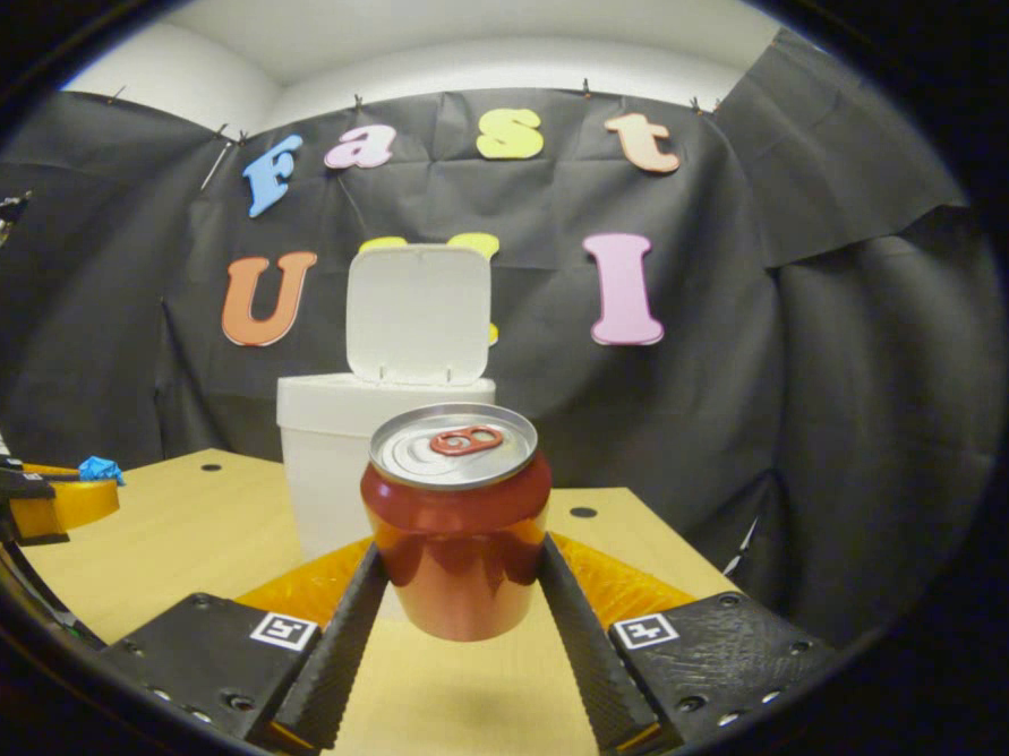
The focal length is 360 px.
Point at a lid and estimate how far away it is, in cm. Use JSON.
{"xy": [420, 285], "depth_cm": 45.9}
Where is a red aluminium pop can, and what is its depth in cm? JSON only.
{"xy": [455, 478], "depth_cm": 9.4}
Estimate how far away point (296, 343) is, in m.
0.857
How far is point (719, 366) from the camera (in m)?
0.708
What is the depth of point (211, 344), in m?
0.871
